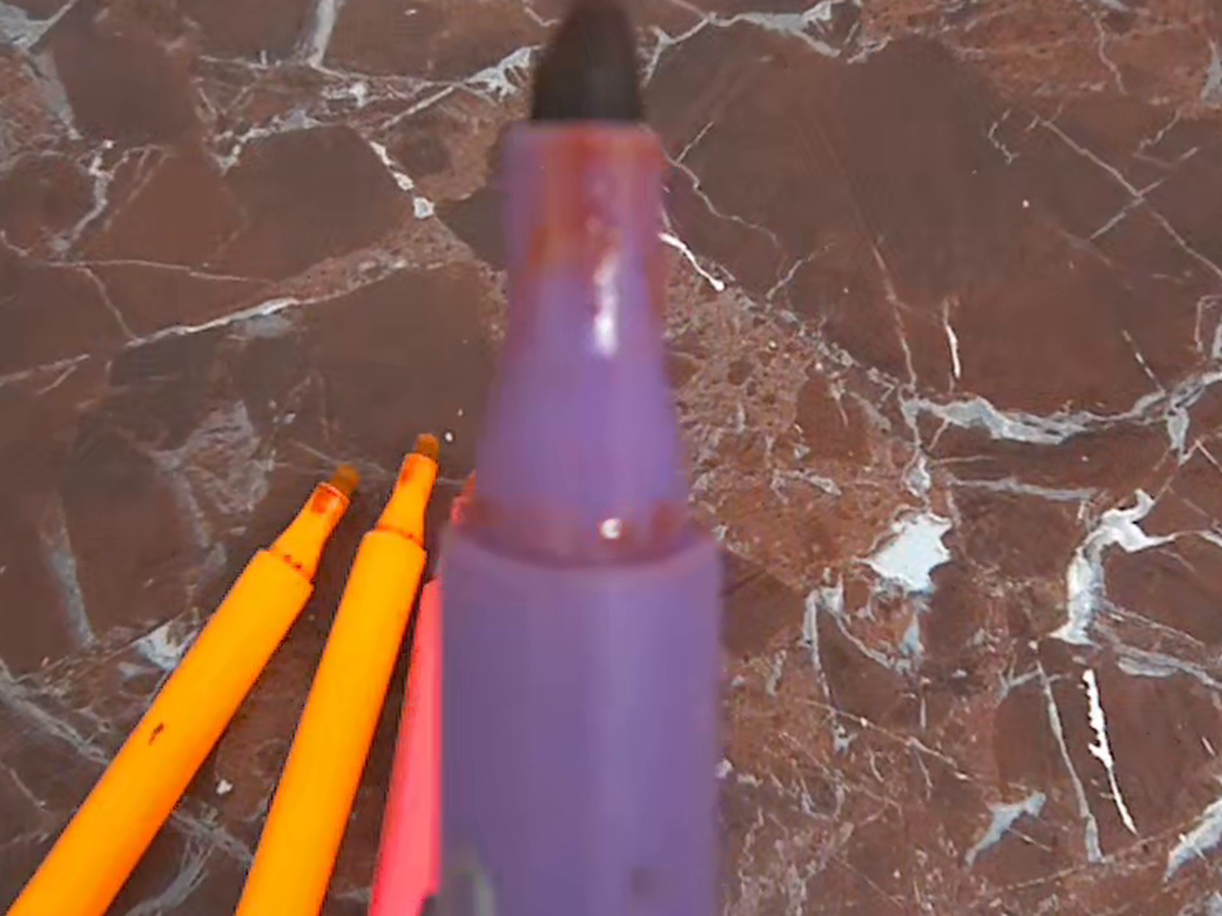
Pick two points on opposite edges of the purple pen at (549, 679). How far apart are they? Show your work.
True size ≈ 1.4 cm
Edges: (443, 678), (721, 681)
Size in pixels = sqrt((721 - 443)^2 + (681 - 678)^2) = 278 px
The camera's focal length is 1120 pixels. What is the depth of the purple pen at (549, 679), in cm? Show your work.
Distance from the camera = focal length * true size / size in pixels = 1120 * 1.4 / 278 = 5.6 cm
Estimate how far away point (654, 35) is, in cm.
32.3
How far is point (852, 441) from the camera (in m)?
0.275
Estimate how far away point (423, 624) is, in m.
0.251
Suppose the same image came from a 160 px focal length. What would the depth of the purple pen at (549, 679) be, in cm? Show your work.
Distance from the camera = focal length * true size / size in pixels = 160 * 1.4 / 278 = 0.8 cm
